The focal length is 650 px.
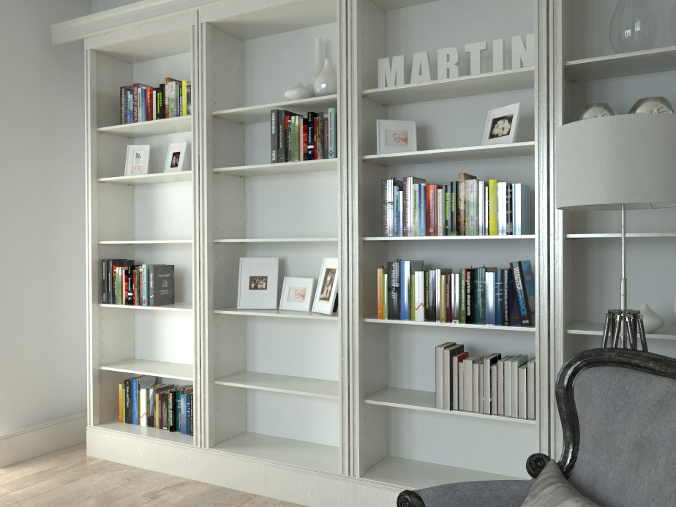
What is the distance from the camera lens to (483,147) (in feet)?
9.66

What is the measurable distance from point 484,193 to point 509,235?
0.77 ft

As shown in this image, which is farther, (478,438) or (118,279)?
(118,279)

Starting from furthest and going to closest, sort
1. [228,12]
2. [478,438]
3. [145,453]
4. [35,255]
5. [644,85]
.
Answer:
[35,255], [145,453], [228,12], [478,438], [644,85]

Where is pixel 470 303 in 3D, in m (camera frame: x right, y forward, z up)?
(0.61, 3.00, -0.23)

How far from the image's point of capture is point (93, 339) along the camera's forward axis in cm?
419

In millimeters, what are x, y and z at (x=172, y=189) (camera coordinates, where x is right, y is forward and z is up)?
(-1108, 4332, 425)

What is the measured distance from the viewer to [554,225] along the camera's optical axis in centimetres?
275

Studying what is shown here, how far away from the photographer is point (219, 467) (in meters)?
3.65

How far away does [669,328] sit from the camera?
2805 millimetres

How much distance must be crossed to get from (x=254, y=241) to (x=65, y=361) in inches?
73.5

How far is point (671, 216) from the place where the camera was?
286 cm

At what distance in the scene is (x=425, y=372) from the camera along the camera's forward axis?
11.3 ft

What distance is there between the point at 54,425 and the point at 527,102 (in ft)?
11.7

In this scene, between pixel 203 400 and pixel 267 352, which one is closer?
pixel 203 400

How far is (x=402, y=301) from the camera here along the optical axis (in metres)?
3.18

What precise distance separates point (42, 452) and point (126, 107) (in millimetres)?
2319

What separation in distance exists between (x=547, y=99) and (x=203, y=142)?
191 cm

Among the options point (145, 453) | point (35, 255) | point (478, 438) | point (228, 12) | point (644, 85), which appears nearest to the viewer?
point (644, 85)

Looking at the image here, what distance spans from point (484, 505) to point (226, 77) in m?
2.85

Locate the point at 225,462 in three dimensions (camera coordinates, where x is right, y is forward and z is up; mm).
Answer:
(-629, 3631, -1171)

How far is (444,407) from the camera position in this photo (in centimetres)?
305
